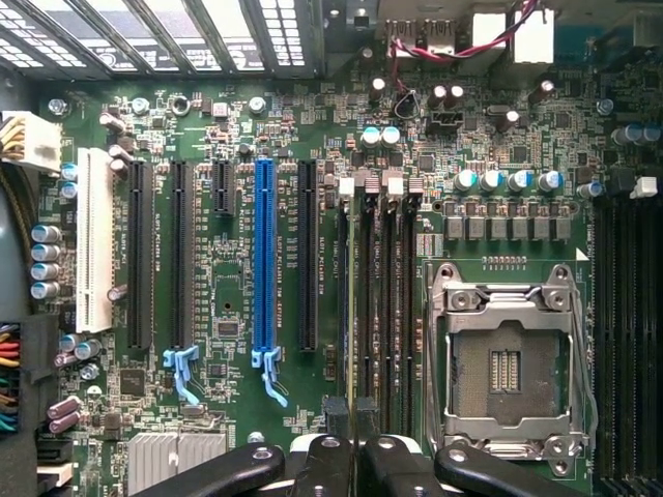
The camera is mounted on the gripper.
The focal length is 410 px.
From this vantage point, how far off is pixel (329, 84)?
Approx. 0.202 m.
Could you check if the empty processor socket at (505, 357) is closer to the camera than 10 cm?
No.
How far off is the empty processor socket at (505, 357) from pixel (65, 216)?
Approx. 0.227 m.
